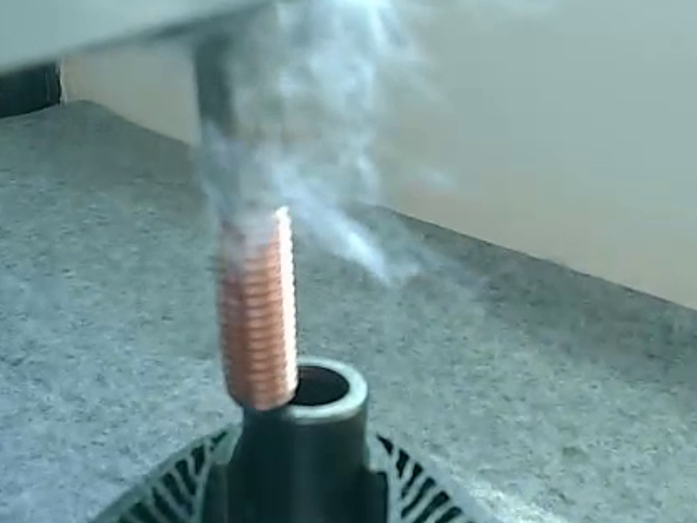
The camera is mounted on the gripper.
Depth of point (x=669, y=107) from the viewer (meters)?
0.442 m
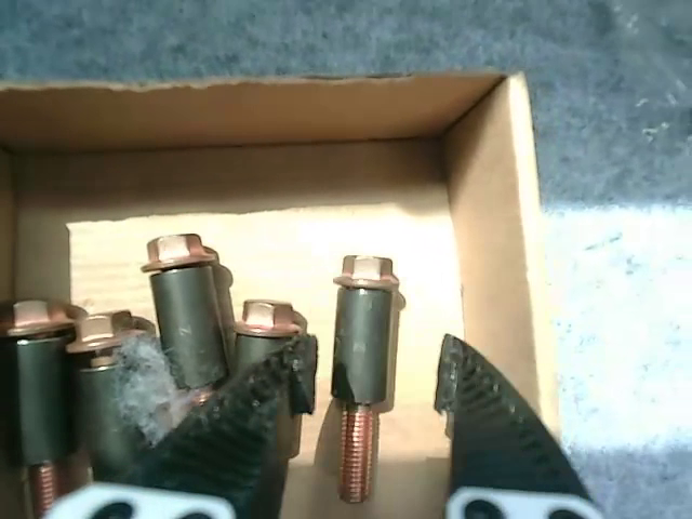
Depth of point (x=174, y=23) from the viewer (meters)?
0.166 m
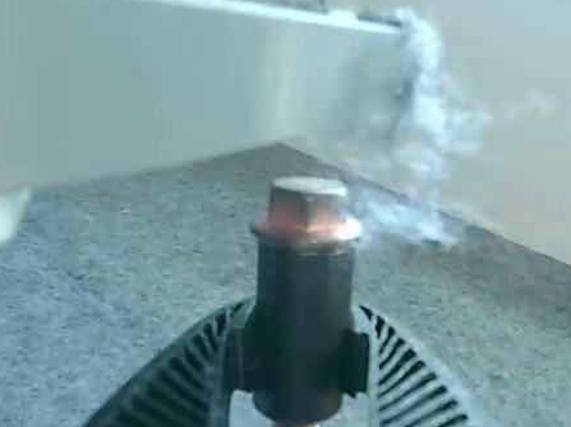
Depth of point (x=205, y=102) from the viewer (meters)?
0.084 m
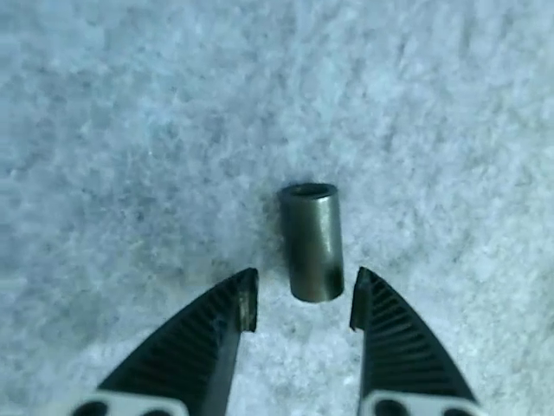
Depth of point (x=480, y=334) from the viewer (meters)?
0.173 m
